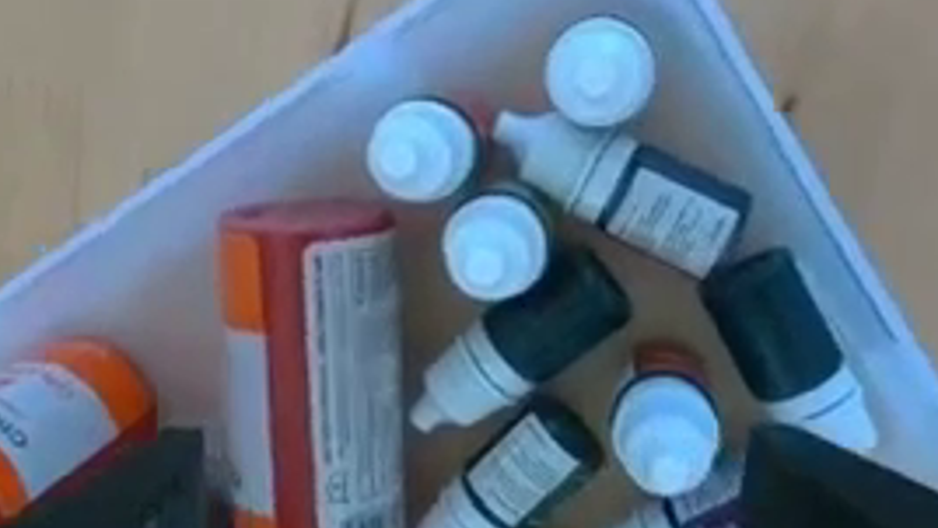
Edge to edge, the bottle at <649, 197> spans 1.6 cm.
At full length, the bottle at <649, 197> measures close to 4.8 cm.
